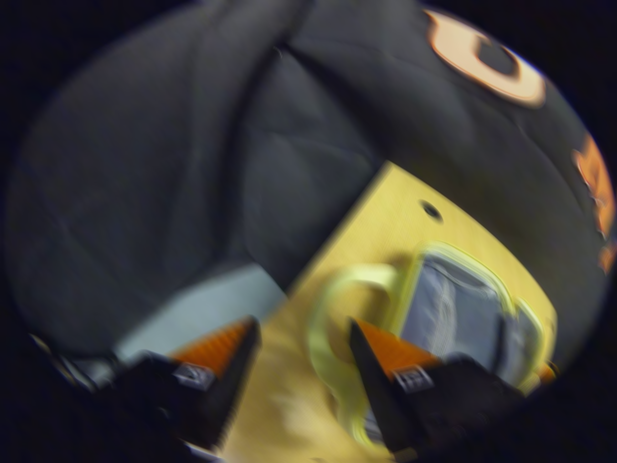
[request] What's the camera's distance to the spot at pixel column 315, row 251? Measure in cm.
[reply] 73.8 centimeters
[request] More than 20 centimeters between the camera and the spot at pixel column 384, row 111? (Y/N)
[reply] Y
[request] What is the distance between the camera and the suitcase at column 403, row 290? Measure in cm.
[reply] 18.4 centimeters
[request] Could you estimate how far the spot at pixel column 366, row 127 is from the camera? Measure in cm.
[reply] 48.5 centimeters
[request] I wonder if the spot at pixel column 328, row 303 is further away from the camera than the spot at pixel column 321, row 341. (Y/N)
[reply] Y
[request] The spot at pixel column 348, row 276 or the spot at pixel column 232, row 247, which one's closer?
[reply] The spot at pixel column 348, row 276
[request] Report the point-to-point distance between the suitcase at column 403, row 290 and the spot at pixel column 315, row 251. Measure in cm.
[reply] 55.8 centimeters
